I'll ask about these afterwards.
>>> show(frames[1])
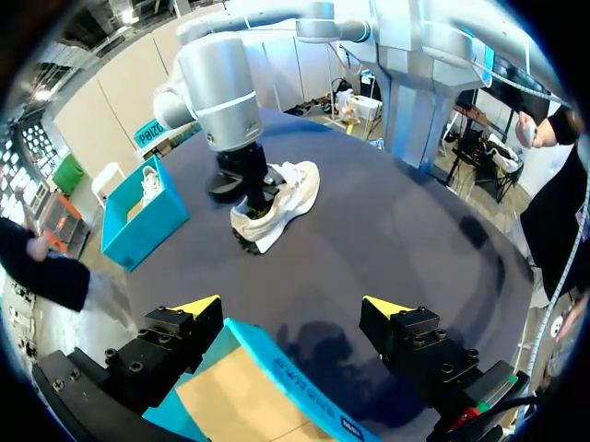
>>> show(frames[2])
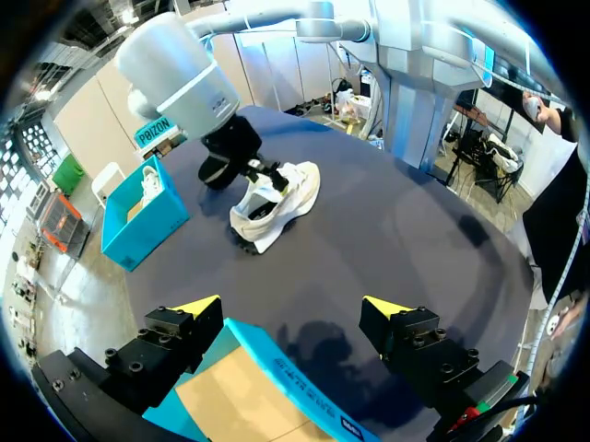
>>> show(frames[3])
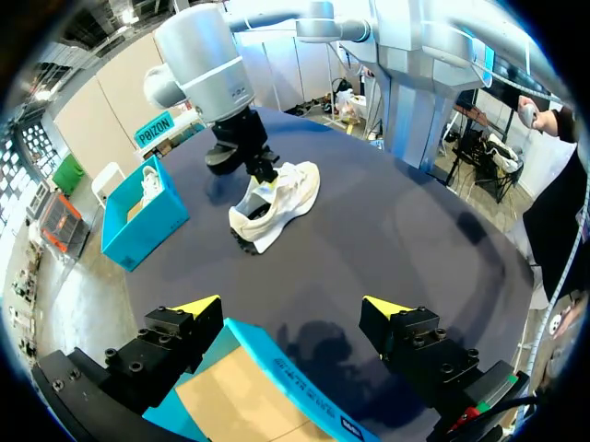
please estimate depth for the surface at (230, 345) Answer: ~0.301m.
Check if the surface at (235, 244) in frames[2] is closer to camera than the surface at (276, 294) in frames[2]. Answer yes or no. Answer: No.
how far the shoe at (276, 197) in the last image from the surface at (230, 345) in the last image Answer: ~0.313m.
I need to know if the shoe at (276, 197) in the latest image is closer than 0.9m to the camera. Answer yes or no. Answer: Yes.
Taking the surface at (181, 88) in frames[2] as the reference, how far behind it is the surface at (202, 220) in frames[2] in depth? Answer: ~0.392m.
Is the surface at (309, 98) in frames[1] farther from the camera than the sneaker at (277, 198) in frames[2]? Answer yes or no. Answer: Yes.
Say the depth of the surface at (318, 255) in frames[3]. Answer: ~0.426m.
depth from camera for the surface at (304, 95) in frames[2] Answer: ~2.412m.
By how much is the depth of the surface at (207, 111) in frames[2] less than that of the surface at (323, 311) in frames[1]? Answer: 0.163m.
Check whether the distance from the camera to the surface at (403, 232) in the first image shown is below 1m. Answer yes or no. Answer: Yes.
